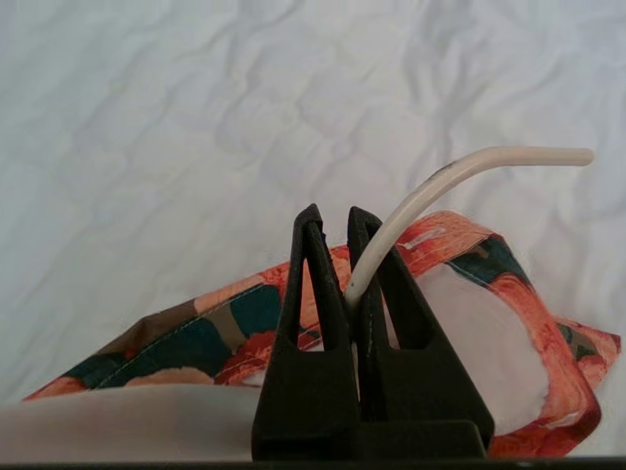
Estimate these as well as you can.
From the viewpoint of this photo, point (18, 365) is 39cm away.
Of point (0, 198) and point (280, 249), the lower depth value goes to point (280, 249).
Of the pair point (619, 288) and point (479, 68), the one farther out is point (479, 68).
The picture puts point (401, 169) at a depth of 38cm.
